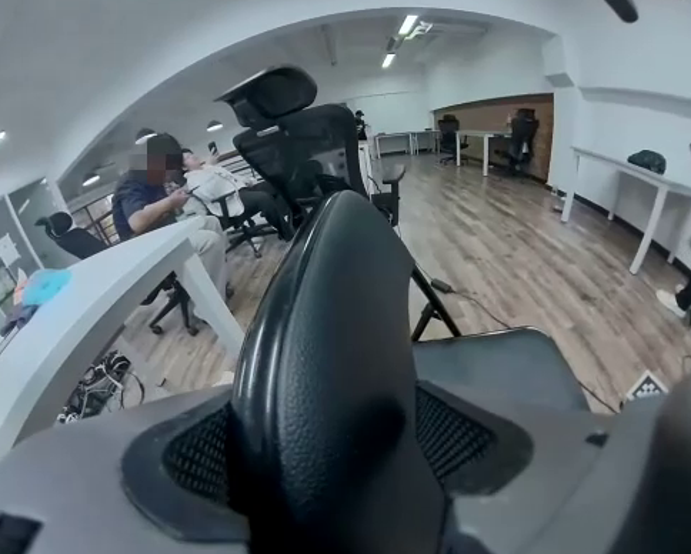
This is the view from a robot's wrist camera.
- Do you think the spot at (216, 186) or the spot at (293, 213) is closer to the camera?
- the spot at (293, 213)
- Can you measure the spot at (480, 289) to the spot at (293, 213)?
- 1125 mm
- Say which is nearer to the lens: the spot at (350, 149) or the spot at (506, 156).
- the spot at (350, 149)
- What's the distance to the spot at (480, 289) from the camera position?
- 1165 mm
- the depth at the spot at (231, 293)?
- 1520 mm
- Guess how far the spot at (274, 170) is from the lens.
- 785 mm
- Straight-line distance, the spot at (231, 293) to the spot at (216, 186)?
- 954 mm
